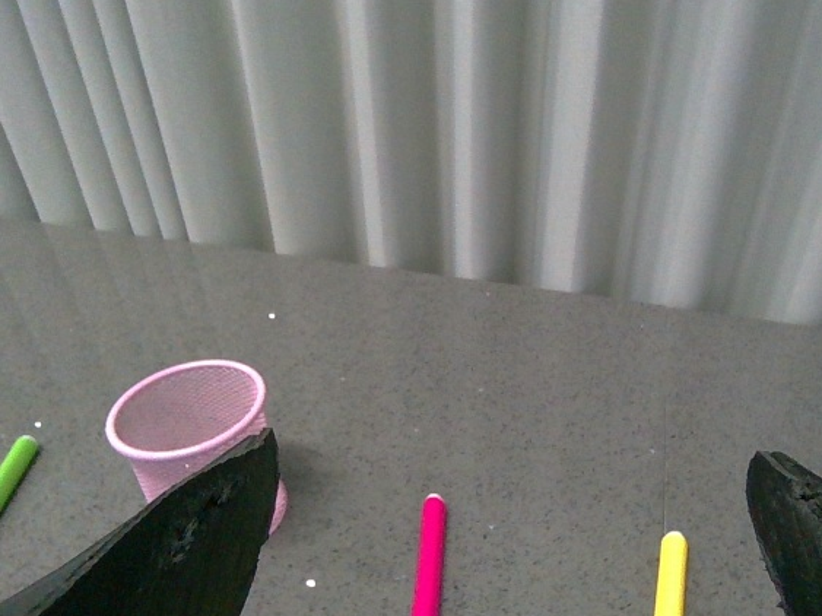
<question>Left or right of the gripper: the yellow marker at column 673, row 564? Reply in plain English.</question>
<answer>In this image, the yellow marker at column 673, row 564 sits on the gripper's right.</answer>
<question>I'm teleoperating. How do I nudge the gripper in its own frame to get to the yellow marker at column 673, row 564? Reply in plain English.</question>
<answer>Measured from the fingertips in the gripper's own frame, the yellow marker at column 673, row 564 lies 11.7 centimetres to the right, 22.8 centimetres down and 15.8 centimetres forward.</answer>
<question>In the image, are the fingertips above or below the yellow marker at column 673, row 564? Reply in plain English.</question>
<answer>The fingertips appear above the yellow marker at column 673, row 564 in the image.</answer>
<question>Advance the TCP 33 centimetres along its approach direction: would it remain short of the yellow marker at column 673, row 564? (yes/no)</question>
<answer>No.</answer>
